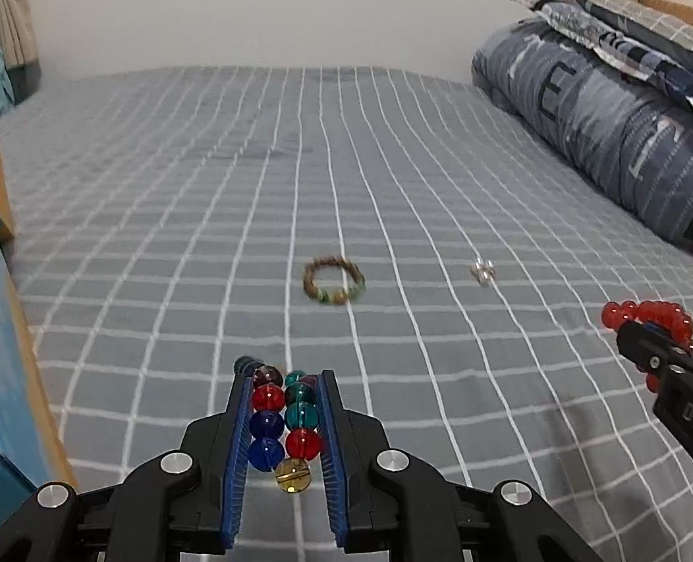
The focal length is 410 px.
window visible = Nope
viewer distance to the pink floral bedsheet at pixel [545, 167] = No pink floral bedsheet in view
grey checked bedsheet pixel = [220, 189]
point [477, 158] camera depth = 29.4 inches
